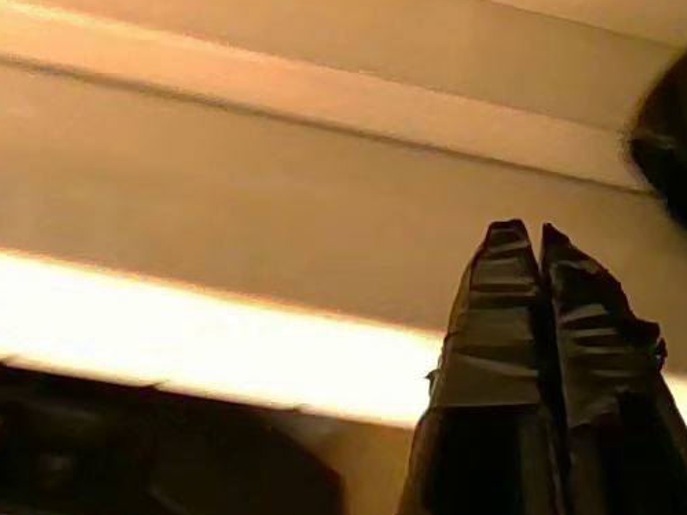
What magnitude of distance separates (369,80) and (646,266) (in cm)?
6.4

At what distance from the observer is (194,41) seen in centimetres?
17.5

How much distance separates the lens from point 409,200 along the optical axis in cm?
16.2

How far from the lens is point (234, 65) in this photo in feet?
0.566

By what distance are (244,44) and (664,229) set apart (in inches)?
3.49

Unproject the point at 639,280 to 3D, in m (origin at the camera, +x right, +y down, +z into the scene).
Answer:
(0.056, 0.004, 0.161)

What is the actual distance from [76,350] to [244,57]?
0.063m

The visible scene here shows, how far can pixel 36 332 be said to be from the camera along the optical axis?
0.141 m

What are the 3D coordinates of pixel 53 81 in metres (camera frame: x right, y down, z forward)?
(-0.053, -0.032, 0.174)

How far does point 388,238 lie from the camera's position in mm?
151

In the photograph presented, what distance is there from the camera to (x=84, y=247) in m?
0.138

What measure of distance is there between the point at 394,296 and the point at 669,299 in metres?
0.054

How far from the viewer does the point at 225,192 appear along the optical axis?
0.156 metres

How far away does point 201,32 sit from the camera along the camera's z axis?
17.3 cm

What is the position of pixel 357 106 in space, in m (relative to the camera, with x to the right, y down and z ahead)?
(0.003, -0.029, 0.175)

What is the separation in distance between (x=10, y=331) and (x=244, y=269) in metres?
0.037

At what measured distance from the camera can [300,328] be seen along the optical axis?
132 millimetres
